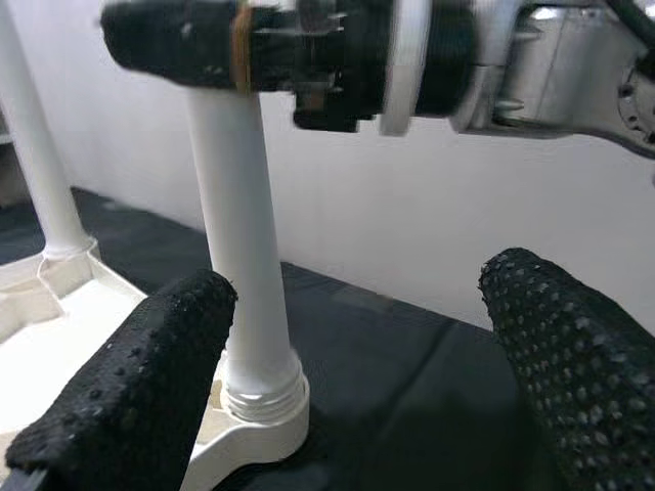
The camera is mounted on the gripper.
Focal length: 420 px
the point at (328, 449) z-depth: 31.7 cm
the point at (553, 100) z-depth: 15.9 cm
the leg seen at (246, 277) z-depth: 26.5 cm
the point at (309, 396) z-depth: 36.5 cm
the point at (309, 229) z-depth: 59.2 cm
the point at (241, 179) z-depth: 24.8 cm
